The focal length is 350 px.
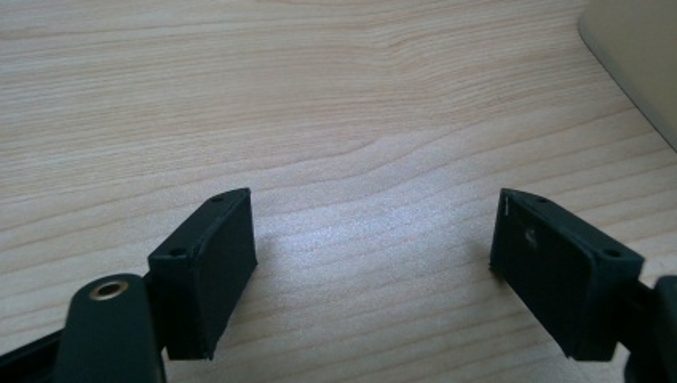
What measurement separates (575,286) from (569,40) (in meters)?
0.137

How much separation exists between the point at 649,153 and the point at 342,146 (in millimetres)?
111

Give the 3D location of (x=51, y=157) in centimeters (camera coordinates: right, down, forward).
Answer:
(-10.1, -1.2, 12.2)

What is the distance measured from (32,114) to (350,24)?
0.133 metres

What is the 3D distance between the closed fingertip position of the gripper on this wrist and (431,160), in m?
0.031

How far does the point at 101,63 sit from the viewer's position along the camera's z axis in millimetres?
144

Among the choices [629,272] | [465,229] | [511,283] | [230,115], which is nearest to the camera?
[629,272]

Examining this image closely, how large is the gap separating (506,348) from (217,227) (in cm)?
8.3

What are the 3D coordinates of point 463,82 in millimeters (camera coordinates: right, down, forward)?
(52, -45, 141)

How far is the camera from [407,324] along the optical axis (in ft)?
0.319

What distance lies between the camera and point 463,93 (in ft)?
0.453

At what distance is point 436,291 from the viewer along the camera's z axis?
10.1 cm

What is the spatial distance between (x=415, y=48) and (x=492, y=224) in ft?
0.275

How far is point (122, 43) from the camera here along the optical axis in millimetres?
150

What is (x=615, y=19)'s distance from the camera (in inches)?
5.52

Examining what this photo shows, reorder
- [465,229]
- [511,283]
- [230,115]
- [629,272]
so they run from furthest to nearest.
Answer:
[230,115] → [465,229] → [511,283] → [629,272]

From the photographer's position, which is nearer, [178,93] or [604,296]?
[604,296]

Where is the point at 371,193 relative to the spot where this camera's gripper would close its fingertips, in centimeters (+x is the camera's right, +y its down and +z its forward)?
(0.1, -0.6, 0.4)

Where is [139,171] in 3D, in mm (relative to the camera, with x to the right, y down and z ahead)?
(-69, -7, 119)

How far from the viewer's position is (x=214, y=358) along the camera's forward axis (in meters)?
0.093

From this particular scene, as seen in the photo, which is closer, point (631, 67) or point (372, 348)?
point (372, 348)

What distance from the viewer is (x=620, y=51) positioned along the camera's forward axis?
0.456ft

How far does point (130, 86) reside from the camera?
138 millimetres

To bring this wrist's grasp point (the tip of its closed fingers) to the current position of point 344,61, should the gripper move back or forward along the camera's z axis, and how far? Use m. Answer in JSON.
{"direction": "forward", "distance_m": 0.033}

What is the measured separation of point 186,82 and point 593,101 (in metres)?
0.163

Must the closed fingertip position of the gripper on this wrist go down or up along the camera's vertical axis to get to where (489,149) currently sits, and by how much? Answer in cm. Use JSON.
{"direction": "up", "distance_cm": 2.2}

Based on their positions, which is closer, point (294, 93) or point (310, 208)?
point (310, 208)
